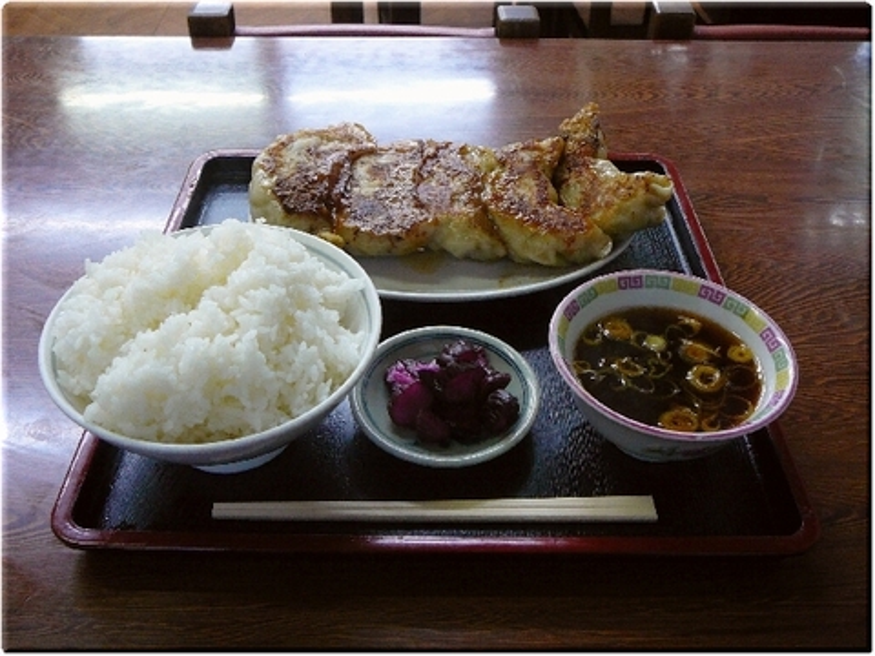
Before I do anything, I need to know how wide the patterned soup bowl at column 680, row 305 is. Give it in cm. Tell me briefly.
Close to 12.2 cm.
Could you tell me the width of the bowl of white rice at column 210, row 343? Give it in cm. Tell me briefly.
About 15.5 cm, judging by the image.
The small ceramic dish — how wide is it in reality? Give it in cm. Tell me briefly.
I'd say 9.3 cm.
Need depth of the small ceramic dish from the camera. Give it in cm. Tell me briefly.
Roughly 62.9 cm from the viewpoint.
